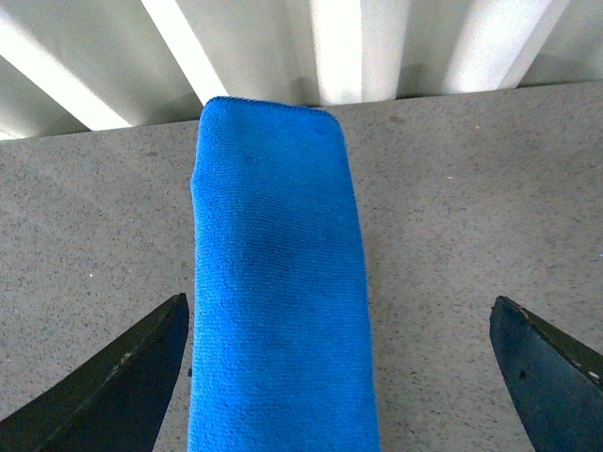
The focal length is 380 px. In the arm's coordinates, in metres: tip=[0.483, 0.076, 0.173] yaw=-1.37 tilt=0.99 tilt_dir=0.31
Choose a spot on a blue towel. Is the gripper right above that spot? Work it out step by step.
Blue towel: pixel (284, 360)
Going straight down, the gripper lands at: (350, 366)
Error right in the picture ≈ -0.034 m
Error up in the picture ≈ 0.002 m
Picture right, in the arm's axes = (cos(yaw), sin(yaw)) = (cos(-1.37), sin(-1.37)) = (0.199, -0.980)
Picture up, in the arm's axes = (-sin(yaw), cos(yaw)) = (0.980, 0.199)
Move = error right · picture right + error up · picture up = -0.034 · (0.199, -0.980) + 0.002 · (0.980, 0.199) = (-0.005, 0.034) m
Target = tip + move = (0.483, 0.076) + (-0.005, 0.034) = (0.478, 0.110) m
Distance to move = √((-0.005)² + 0.034²) = 0.034 m
Lined up (within 0.02 m)? 0.034 ≥ 0.02, so no
